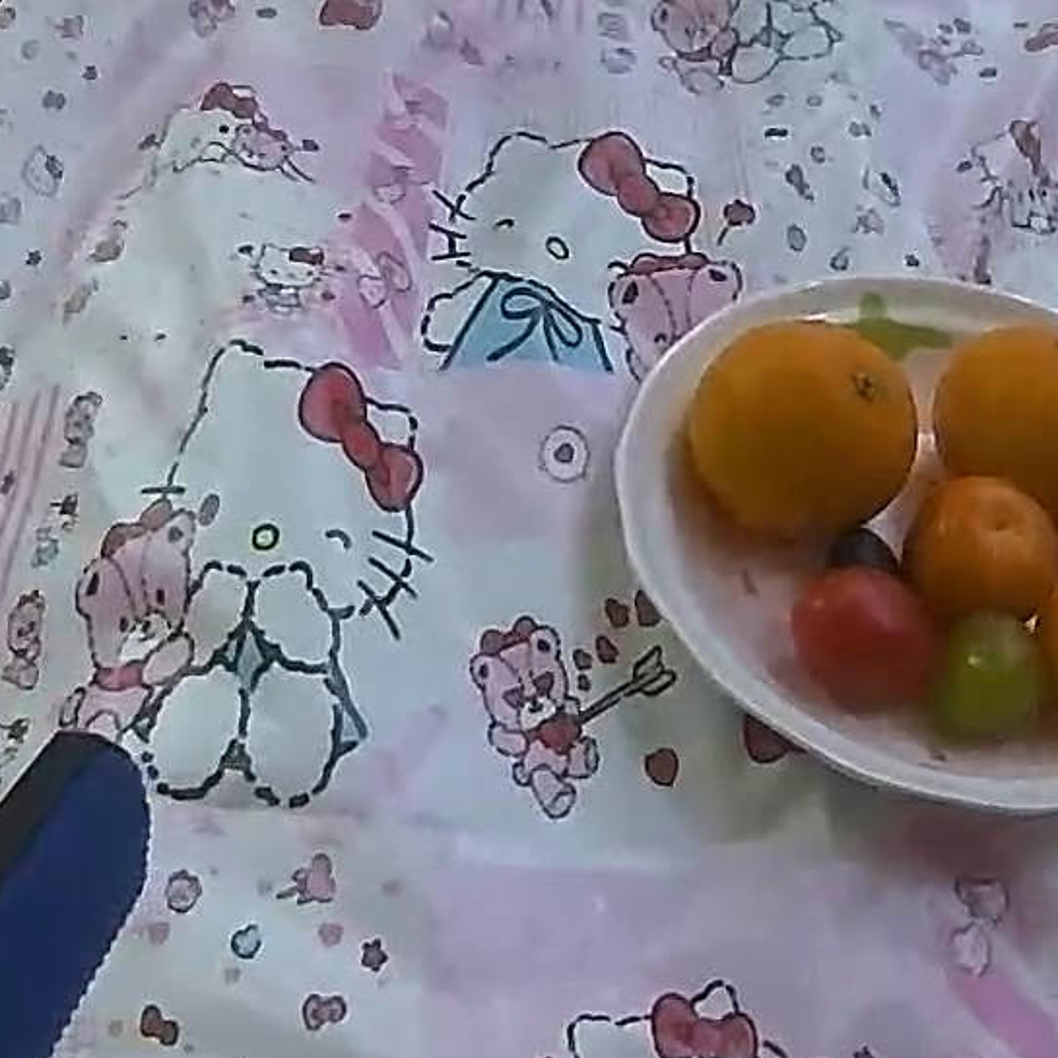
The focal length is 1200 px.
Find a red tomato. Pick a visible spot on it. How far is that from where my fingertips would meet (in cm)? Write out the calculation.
Where the fingertips would meet: at (642, 720), depth ~ 13.1 cm
Red tomato: at (859, 629), depth ~ 29.1 cm
Forward = object depth - fingertip depth = 29.1 - 13.1 = 16.0 cm
Right of the fingertips ~ 5.3 cm
Down from the fingertips ~ 2.0 cm
Straight-line distance = sqrt(forward**2 + right**2 + down**2) = sqrt(16.0**2 + 5.3**2 + 2.0**2) = 17.0 cm
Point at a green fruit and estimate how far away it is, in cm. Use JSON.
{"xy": [989, 690], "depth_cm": 28.7}
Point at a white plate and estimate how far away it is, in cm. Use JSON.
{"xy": [719, 585], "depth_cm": 32.1}
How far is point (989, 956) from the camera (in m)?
0.255
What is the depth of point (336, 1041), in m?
0.216
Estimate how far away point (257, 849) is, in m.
0.244
